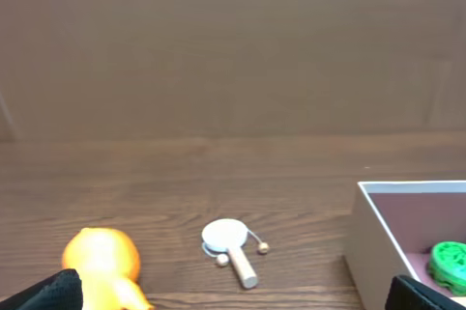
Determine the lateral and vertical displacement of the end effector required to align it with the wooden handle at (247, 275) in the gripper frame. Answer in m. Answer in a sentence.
In the tool frame, pointing the fingers straight at the wooden handle at (247, 275) calls for a shift of 0.009m right and 0.142m down.

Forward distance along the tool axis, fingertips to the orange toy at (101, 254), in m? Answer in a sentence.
Along where the gripper points, the separation between its tips and the orange toy at (101, 254) is 0.135m.

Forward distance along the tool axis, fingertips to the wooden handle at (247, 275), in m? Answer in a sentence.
Along where the gripper points, the separation between its tips and the wooden handle at (247, 275) is 0.152m.

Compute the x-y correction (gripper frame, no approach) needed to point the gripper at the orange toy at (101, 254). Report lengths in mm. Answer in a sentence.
The sideways and vertical offset from the gripper's axis to the orange toy at (101, 254) is 114mm left and 103mm down.

